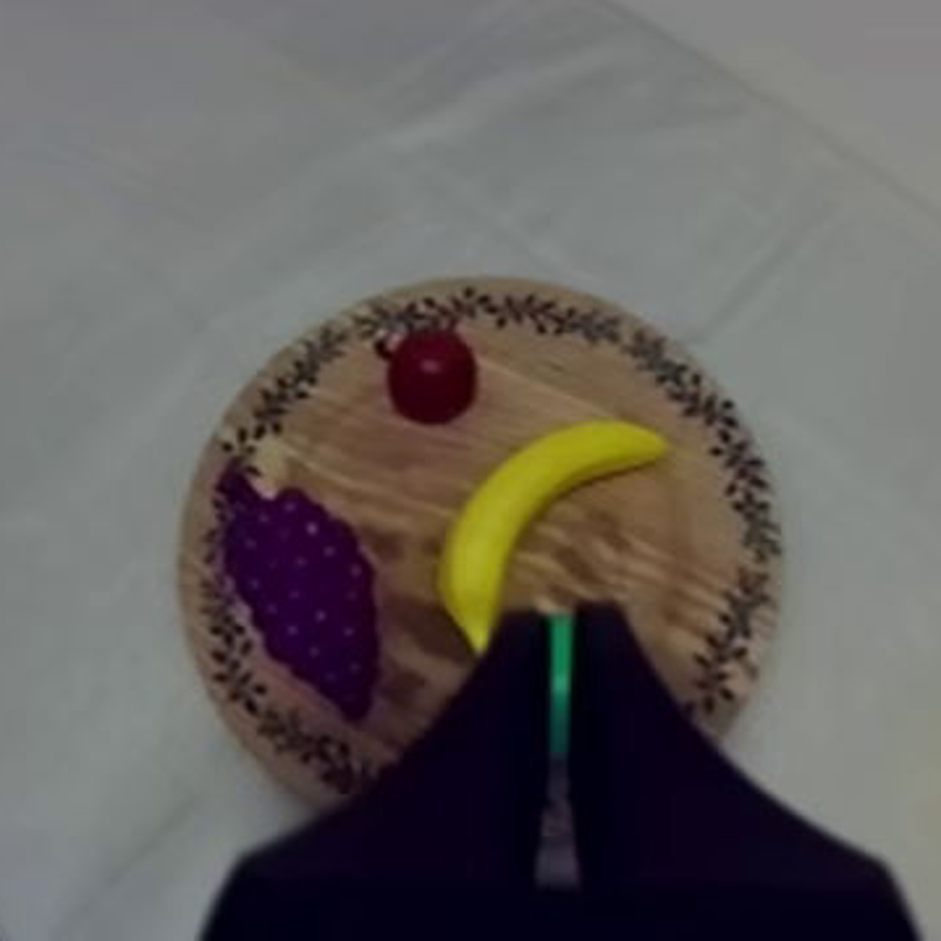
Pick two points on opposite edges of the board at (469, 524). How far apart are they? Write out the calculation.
Actual size ≈ 30.8 cm
Endpoints: (180, 576), (766, 472)
Apparent size = √((766 − 180)² + (576 − 472)²) = 595 px
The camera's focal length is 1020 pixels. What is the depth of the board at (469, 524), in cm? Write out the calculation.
Distance from the camera = focal length × actual size / apparent size = 1020 × 30.8 / 595 = 52.8 cm
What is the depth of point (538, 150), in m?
0.620
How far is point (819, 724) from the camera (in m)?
0.490
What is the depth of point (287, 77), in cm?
63.2
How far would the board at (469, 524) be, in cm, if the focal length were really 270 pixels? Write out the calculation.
Distance from the camera = focal length × actual size / apparent size = 270 × 30.8 / 595 = 14.0 cm
